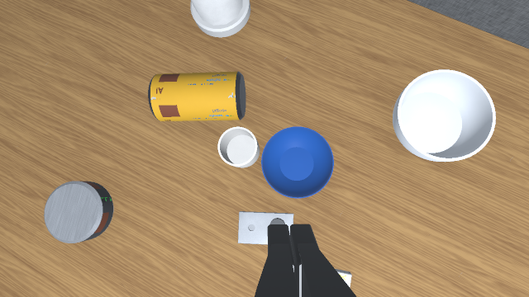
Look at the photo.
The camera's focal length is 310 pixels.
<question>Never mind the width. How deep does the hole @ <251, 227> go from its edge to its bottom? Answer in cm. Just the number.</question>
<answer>0.5</answer>
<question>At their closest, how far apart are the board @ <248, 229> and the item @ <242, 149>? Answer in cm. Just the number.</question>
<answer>6.1</answer>
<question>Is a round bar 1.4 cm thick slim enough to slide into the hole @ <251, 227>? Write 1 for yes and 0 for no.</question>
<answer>0</answer>
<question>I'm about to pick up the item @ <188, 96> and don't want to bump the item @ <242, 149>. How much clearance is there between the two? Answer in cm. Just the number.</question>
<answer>1.3</answer>
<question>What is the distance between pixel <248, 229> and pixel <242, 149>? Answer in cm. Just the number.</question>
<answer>11.3</answer>
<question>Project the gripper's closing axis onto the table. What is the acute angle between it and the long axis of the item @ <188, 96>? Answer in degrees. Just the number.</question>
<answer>1</answer>
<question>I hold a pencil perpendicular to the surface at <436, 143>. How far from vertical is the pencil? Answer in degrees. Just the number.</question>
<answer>0</answer>
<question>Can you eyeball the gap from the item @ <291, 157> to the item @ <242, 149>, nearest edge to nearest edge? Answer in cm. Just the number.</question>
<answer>0.7</answer>
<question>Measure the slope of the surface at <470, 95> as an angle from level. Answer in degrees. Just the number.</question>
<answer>80</answer>
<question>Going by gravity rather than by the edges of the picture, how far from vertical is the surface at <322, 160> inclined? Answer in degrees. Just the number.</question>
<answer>44</answer>
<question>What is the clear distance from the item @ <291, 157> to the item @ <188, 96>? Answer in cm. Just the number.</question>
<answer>4.9</answer>
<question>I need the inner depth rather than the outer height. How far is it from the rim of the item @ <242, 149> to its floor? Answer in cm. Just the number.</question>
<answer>4.3</answer>
